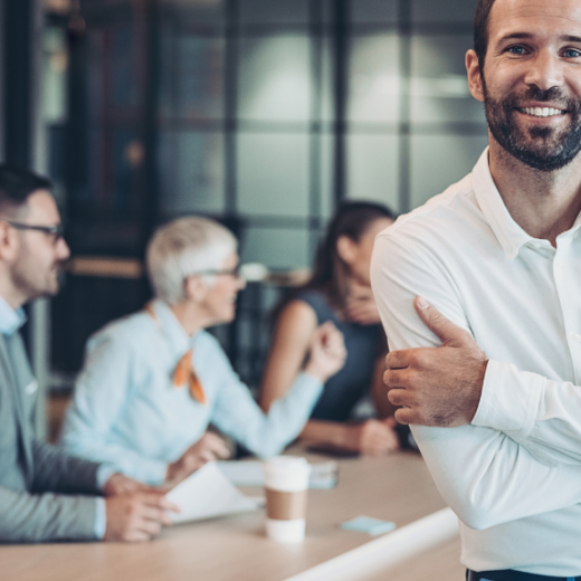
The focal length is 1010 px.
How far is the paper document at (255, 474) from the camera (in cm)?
261.3
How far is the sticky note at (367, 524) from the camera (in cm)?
223.4
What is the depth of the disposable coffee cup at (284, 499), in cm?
210.2
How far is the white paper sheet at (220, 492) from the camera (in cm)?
220.3
